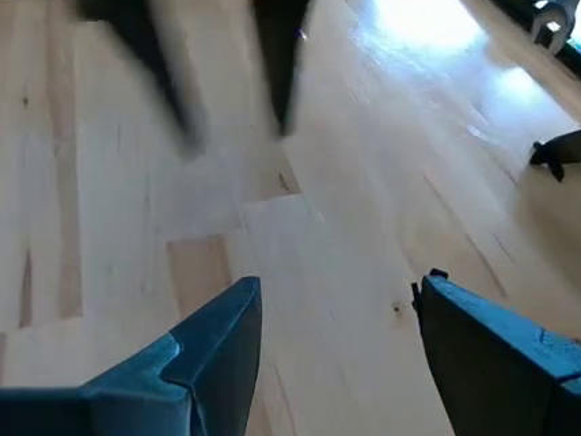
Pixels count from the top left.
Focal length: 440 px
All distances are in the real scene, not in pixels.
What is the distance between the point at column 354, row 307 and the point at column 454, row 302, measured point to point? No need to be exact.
151 mm.

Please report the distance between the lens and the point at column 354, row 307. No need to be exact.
233 mm.

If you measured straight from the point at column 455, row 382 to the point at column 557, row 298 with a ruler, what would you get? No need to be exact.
210 mm.

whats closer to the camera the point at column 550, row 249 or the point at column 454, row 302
The point at column 454, row 302.

